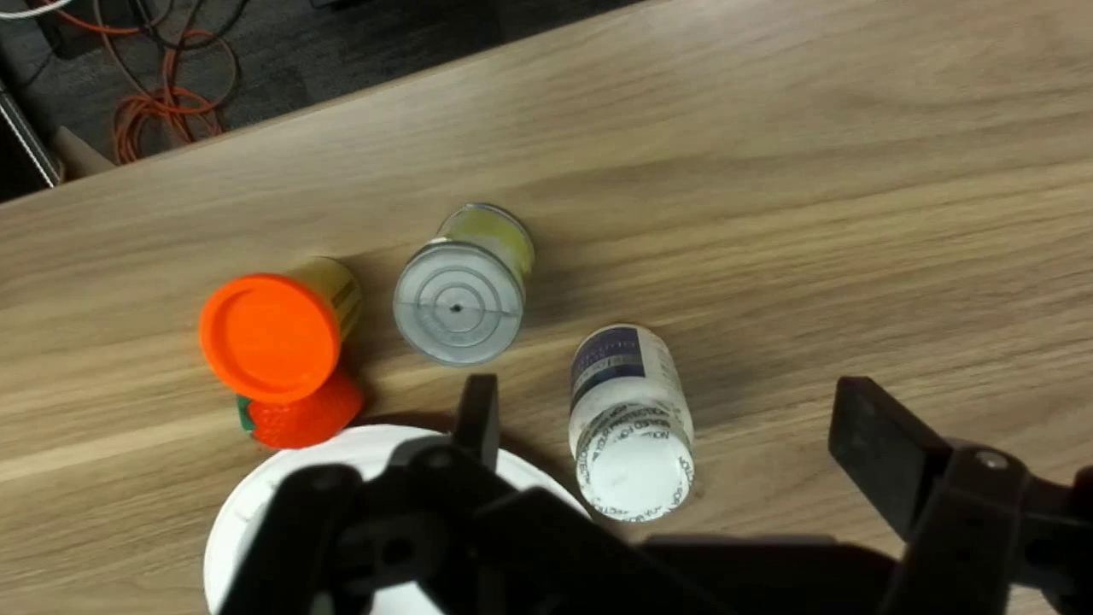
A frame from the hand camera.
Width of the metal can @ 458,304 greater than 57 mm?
No
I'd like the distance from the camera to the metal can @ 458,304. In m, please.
0.215 m
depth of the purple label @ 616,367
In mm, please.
240 mm
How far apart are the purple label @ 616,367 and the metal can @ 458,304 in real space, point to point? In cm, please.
6.6 cm
